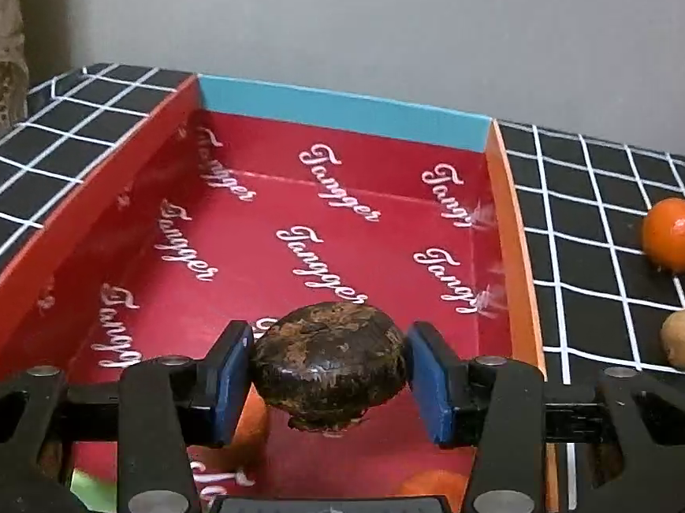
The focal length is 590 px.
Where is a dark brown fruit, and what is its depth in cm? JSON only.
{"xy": [325, 362], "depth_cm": 12.8}
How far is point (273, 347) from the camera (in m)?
0.133
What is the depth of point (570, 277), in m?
0.292
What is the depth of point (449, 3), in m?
0.456
